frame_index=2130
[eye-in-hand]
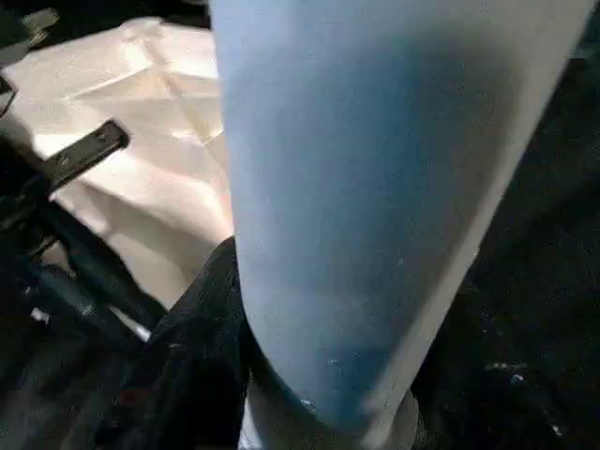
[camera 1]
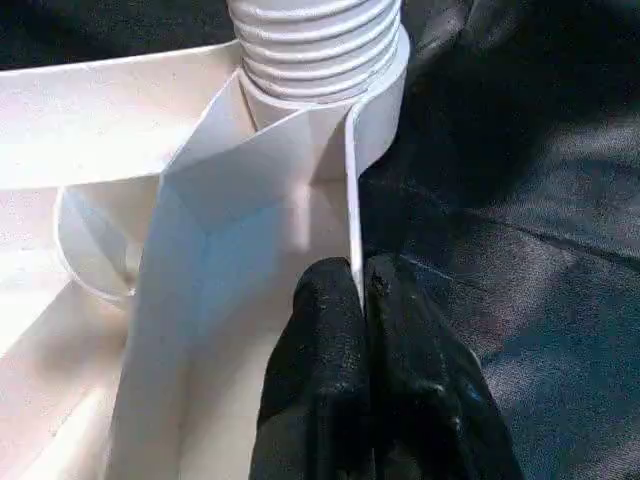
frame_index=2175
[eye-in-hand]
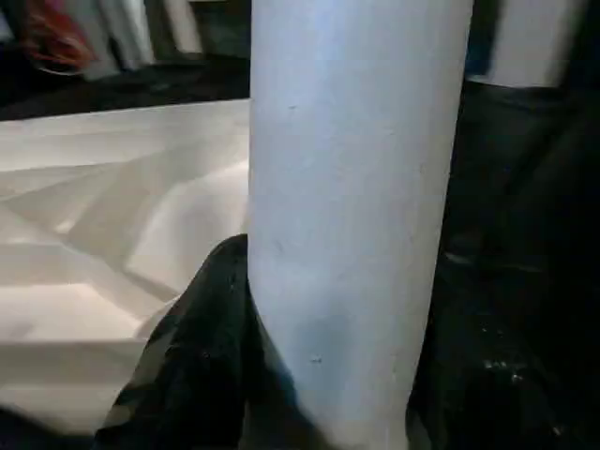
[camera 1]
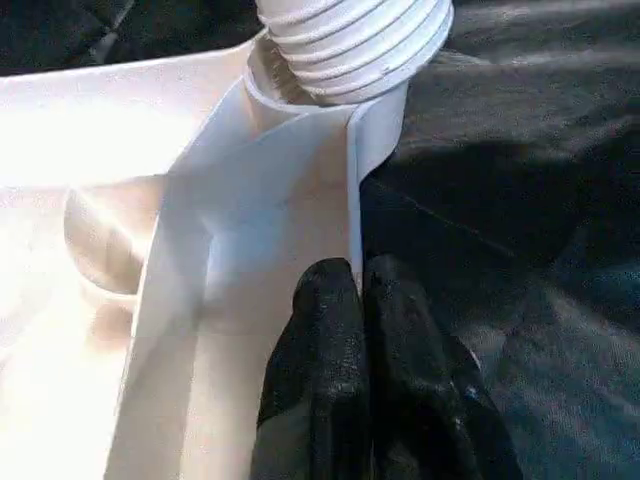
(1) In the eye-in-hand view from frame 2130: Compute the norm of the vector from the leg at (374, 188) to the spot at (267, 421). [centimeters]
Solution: 5.9
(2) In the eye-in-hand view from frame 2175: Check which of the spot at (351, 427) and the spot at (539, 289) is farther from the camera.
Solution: spot at (539, 289)
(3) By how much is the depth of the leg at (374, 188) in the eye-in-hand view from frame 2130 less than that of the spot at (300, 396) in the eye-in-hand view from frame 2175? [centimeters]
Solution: 3.0
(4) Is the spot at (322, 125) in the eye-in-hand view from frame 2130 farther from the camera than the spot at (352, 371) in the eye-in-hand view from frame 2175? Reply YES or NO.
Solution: NO
